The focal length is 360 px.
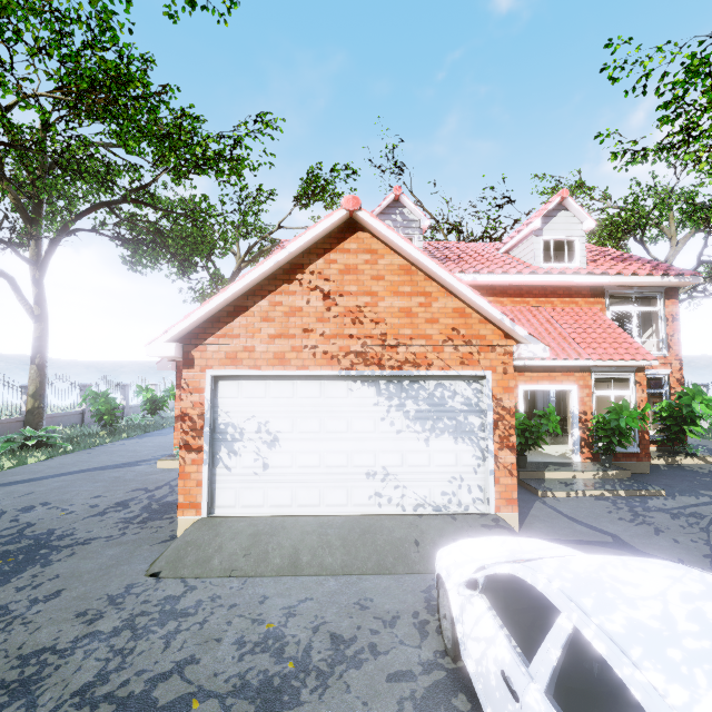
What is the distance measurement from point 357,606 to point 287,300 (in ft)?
15.7

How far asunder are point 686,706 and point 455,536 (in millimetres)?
4538

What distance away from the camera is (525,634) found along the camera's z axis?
3.28m

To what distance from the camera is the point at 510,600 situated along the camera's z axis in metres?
3.00

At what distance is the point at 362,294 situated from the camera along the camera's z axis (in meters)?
6.57

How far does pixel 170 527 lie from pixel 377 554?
3950mm

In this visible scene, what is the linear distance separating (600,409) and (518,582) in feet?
38.4

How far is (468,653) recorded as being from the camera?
3.00 m

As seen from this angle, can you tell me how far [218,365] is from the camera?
6.39m

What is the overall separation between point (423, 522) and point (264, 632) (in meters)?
3.10

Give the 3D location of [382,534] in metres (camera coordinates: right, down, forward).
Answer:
(0.42, 2.88, 5.74)

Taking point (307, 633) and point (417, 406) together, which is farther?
point (417, 406)

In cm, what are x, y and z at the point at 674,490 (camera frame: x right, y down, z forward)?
(793, 334, 886)

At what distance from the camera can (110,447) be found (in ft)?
47.4

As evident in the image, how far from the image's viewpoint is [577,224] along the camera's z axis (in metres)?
13.1

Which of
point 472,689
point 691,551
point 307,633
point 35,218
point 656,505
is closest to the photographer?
point 472,689

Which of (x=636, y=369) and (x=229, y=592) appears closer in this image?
(x=229, y=592)

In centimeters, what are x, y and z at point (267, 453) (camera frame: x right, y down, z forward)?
(-160, 176, 642)

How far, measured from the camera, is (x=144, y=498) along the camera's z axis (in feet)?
26.8

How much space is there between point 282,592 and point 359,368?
3537 millimetres

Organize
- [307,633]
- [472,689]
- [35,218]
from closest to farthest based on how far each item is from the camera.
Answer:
[472,689]
[307,633]
[35,218]

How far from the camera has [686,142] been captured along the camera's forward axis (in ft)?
35.4
